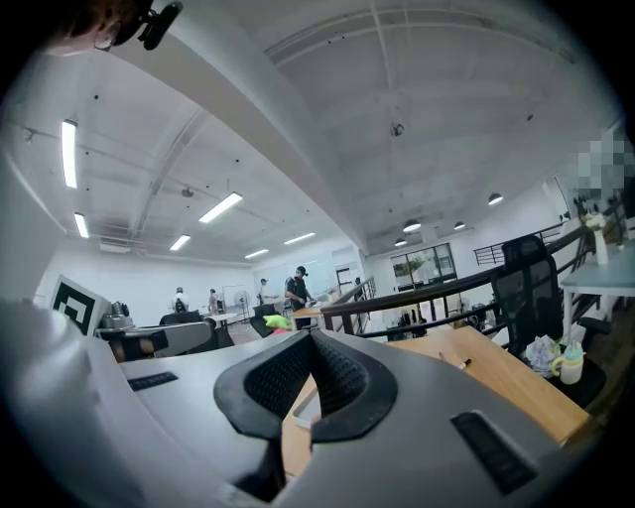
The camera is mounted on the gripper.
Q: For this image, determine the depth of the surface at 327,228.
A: It's about 6.11 m away.
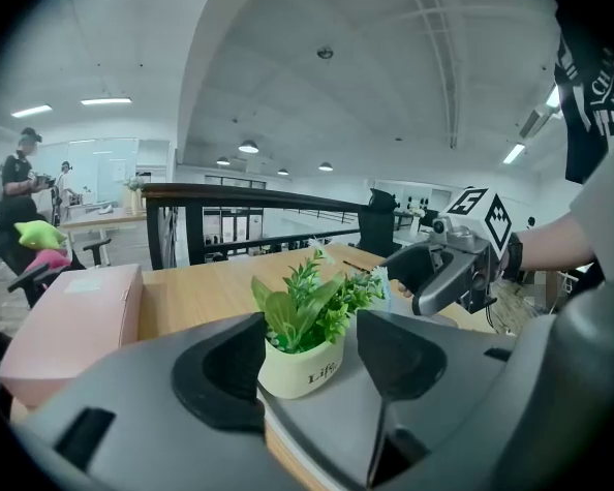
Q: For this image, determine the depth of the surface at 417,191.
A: It's about 5.79 m away.
